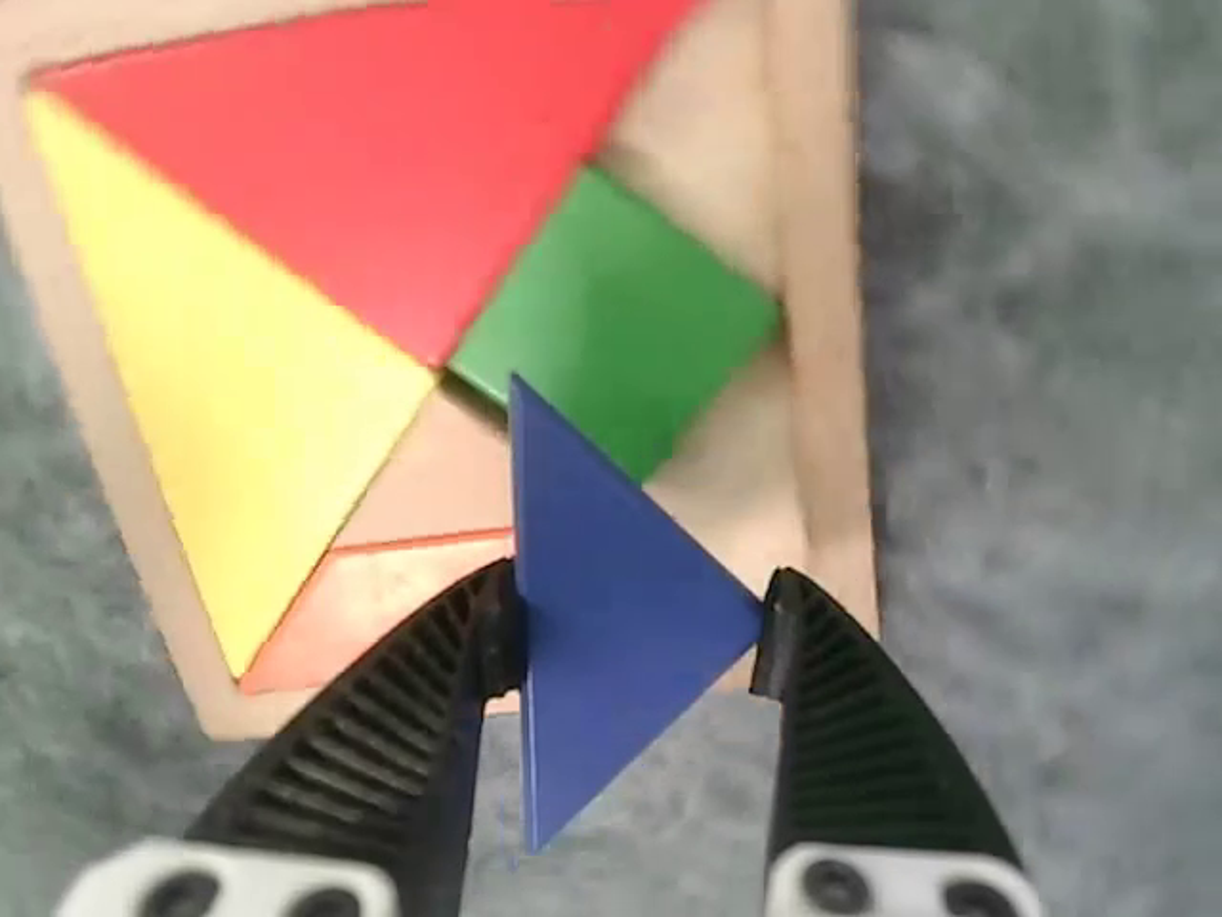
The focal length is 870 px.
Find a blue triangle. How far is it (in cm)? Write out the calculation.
Location: (638, 619)
Endpoints: (528, 614), (759, 605)
Size in the image = sqrt((759 - 528)**2 + (614 - 605)**2) = 231 px
Actual size ~ 3.2 cm
Distance from the camera = focal length * actual size / size in the image = 870 * 3.2 / 231 = 12.1 cm
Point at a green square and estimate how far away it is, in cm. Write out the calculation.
Location: (621, 319)
Endpoints: (516, 263), (705, 402)
Size in the image = sqrt((705 - 516)**2 + (402 - 263)**2) = 235 px
Actual size ~ 3.6 cm
Distance from the camera = focal length * actual size / size in the image = 870 * 3.6 / 235 = 13.3 cm
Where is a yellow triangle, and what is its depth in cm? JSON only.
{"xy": [270, 405], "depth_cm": 14.0}
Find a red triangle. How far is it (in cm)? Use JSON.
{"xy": [392, 148], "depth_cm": 12.4}
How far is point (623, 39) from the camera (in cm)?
11.6
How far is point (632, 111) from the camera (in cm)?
12.3
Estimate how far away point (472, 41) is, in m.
0.117
